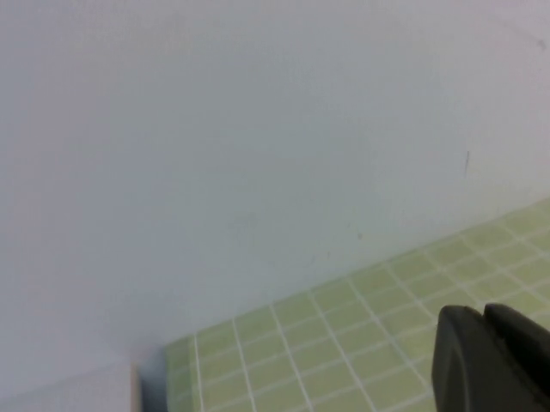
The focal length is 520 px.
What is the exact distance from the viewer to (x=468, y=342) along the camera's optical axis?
9.2 centimetres

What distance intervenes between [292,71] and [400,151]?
15.9 centimetres

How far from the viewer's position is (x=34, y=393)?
620 millimetres

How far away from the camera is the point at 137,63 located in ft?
1.57

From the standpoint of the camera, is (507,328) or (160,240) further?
(160,240)

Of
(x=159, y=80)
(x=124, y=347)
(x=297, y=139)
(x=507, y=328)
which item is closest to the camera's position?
(x=507, y=328)

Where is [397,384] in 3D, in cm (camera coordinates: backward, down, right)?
(-45.9, 15.2, 11.1)

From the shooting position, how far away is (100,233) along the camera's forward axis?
1.788ft

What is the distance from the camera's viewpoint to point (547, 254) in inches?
22.01

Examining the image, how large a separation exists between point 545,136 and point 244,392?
454mm

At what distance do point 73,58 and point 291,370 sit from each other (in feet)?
1.17

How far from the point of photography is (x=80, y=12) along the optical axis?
1.471ft

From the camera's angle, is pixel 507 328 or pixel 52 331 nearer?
pixel 507 328

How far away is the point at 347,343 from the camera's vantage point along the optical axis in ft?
1.73

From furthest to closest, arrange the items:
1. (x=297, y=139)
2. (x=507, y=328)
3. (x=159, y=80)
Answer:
1. (x=297, y=139)
2. (x=159, y=80)
3. (x=507, y=328)

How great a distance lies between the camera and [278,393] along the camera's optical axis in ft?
1.63

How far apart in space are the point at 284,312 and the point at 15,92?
362 millimetres

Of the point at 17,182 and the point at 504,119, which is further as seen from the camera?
the point at 504,119

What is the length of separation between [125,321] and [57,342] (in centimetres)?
7.8

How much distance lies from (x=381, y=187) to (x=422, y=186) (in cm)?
5.2

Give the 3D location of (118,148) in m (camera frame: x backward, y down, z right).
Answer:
(-0.509, -0.063, -0.150)

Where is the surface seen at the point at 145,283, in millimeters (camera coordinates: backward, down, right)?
(-585, 80, -141)

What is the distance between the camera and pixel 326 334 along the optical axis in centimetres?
55.3
